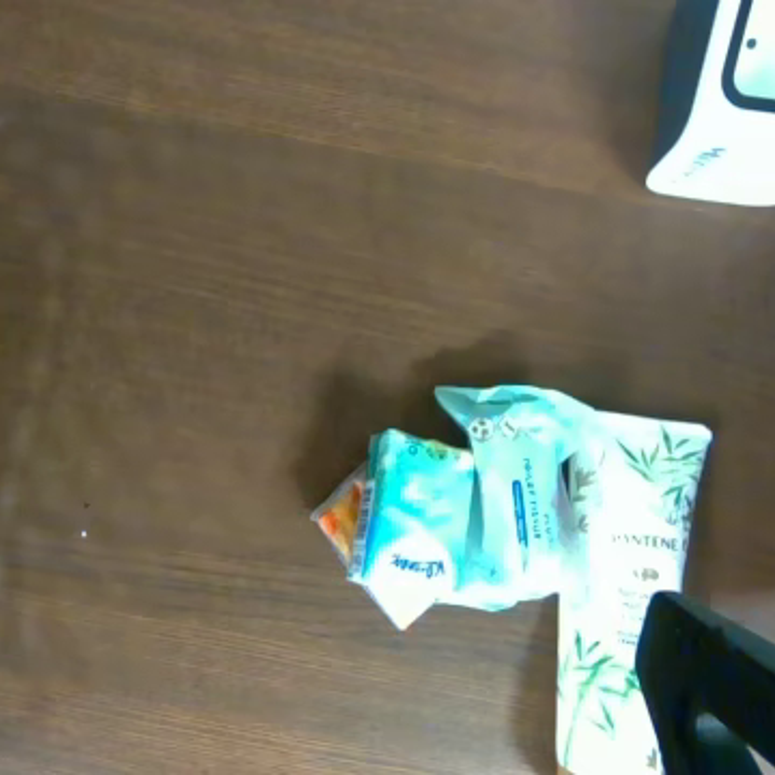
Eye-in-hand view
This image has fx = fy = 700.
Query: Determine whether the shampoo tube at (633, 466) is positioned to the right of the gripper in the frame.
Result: yes
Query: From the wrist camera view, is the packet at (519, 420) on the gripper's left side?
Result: no
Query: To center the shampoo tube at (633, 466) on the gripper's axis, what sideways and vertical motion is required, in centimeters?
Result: right: 17.9 centimeters, then down: 12.7 centimeters
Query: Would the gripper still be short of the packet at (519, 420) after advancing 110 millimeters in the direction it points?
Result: yes
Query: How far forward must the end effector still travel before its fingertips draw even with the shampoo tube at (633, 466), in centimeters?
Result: 24.4 centimeters
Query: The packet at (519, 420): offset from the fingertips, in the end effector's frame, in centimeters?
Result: right: 11.3 centimeters, then down: 9.8 centimeters, then forward: 24.1 centimeters
